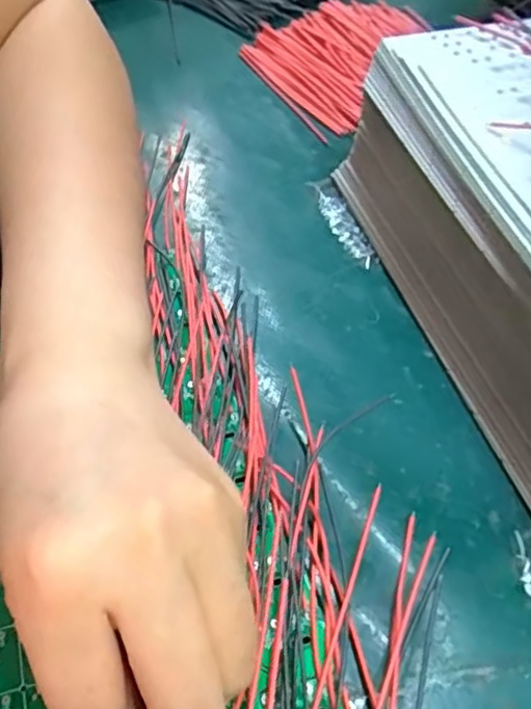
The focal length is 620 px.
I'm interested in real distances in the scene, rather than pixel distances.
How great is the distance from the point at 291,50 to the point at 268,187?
132 mm

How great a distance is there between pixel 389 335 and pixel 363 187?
0.090 m

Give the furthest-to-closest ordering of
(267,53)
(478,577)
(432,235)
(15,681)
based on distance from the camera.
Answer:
(267,53), (432,235), (478,577), (15,681)

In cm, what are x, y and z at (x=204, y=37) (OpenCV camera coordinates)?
(-4.5, -21.5, 44.9)

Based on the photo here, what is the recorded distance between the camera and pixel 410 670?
0.188 meters

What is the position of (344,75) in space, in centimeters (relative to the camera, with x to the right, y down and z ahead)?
(4.4, -16.5, 40.1)

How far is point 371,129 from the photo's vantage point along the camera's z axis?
1.017 feet

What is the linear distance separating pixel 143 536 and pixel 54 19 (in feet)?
0.774

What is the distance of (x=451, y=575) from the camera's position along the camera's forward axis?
0.209 metres

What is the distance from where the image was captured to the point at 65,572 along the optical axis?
0.385ft

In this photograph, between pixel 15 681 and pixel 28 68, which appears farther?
pixel 28 68

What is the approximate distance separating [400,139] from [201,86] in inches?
7.02

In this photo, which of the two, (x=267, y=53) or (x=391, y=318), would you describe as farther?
(x=267, y=53)

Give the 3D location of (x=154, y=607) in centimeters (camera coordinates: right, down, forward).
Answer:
(-2.4, 5.5, 12.5)

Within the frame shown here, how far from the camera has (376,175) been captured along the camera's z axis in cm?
31.6

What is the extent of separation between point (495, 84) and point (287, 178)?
0.107 meters

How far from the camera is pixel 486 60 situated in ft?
0.951

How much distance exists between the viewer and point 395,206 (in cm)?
30.5

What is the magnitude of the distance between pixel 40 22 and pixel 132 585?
240 mm

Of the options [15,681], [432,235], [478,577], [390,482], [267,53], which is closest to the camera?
[15,681]

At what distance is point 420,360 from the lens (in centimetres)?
27.2

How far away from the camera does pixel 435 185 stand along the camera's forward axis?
10.50 inches

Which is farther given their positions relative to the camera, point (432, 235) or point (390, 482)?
point (432, 235)
